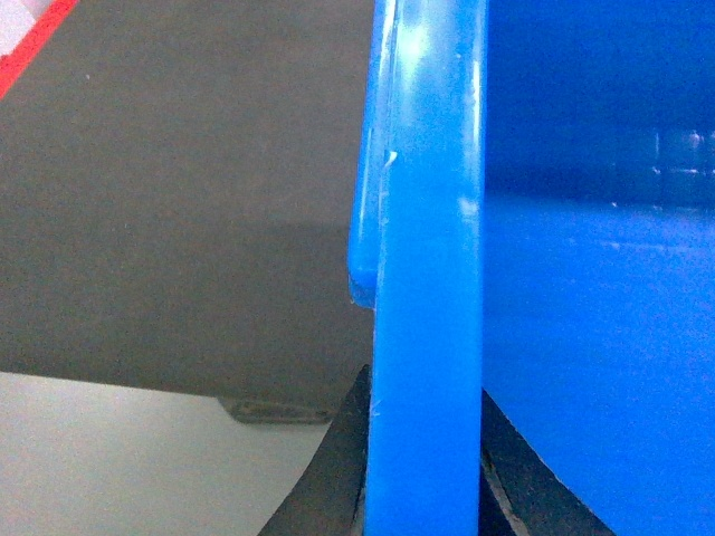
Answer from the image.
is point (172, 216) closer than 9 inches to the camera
no
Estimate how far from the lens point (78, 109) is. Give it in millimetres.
570 millimetres
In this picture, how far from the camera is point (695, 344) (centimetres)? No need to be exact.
22 centimetres
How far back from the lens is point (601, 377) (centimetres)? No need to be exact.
22 centimetres
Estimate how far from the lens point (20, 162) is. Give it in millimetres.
501 millimetres
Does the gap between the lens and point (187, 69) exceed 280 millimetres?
yes
